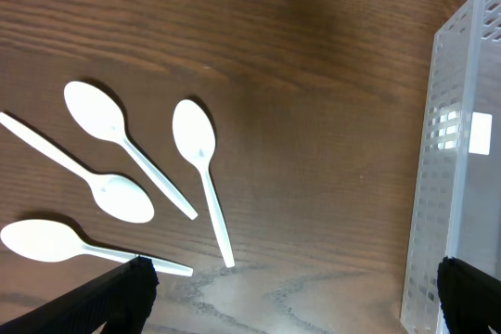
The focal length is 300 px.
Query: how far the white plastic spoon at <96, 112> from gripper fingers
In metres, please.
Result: 0.281 metres
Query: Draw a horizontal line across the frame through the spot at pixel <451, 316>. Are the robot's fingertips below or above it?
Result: above
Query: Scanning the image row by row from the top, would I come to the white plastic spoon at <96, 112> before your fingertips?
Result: yes
